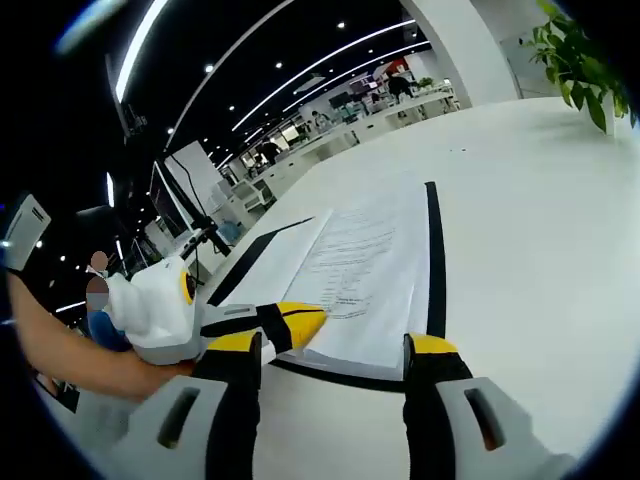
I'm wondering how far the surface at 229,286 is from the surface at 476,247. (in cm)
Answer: Straight line: 45.9 centimetres.
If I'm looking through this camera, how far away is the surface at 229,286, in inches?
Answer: Somewhere near 16.9 inches.
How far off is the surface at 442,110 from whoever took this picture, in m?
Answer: Roughly 3.388 metres.
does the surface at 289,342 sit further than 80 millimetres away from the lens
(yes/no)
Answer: Yes.
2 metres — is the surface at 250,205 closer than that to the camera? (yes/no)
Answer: No.
